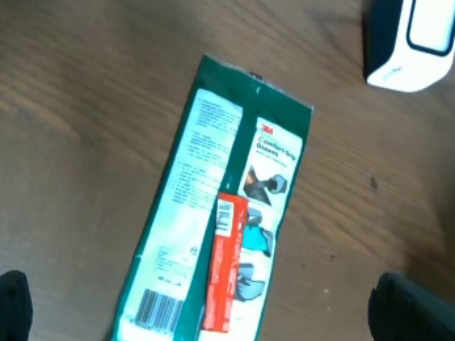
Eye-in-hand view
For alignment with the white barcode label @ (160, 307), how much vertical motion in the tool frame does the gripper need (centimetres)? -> down: 21.5 centimeters
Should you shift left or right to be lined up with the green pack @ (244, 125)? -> right
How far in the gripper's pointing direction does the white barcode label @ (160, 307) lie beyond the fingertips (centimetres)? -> 19.7 centimeters
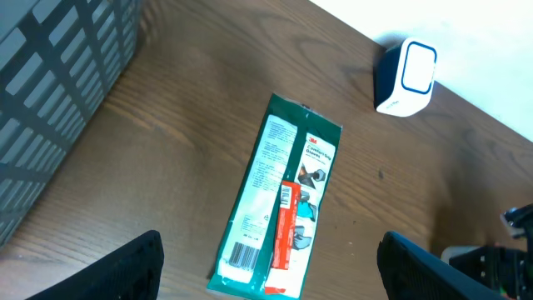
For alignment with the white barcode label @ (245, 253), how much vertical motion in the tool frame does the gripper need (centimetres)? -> down: 21.5 centimeters
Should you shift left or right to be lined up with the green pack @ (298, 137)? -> right
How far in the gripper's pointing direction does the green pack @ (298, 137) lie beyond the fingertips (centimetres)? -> 32.9 centimeters
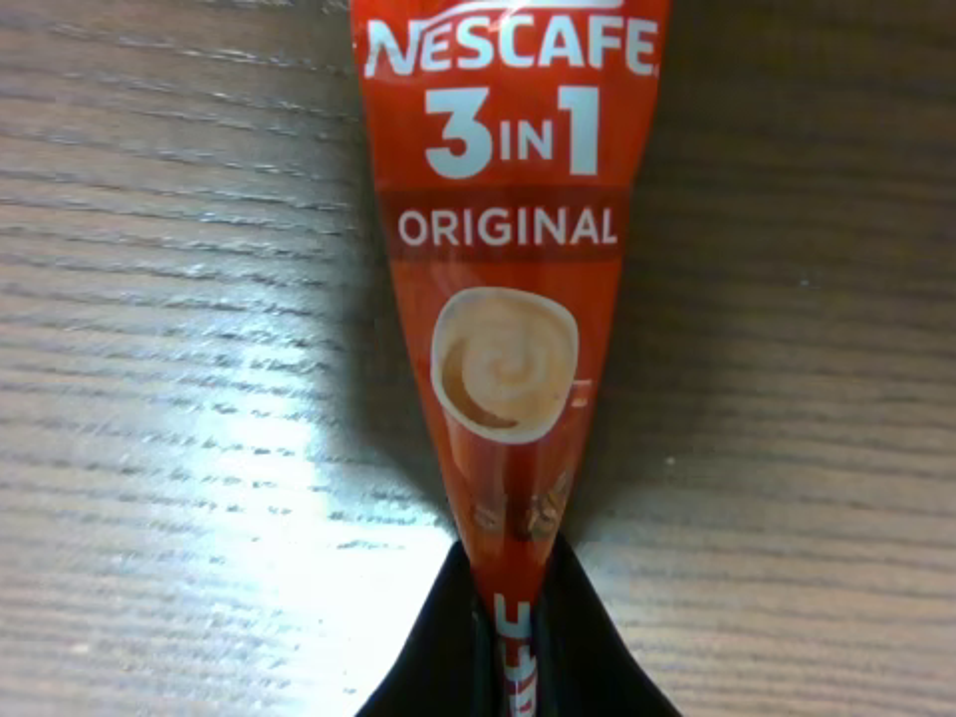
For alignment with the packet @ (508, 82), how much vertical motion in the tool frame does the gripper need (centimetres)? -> up: 6.9 centimeters
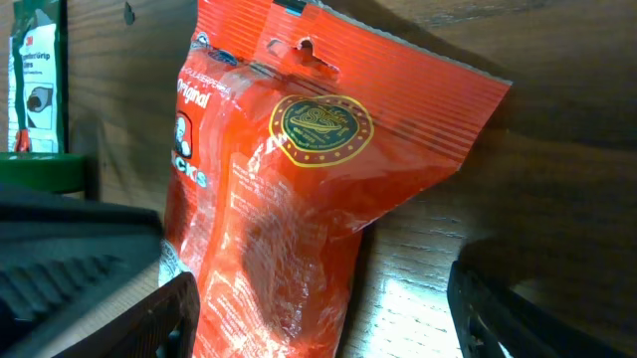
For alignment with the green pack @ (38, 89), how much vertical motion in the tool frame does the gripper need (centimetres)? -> up: 2.7 centimeters
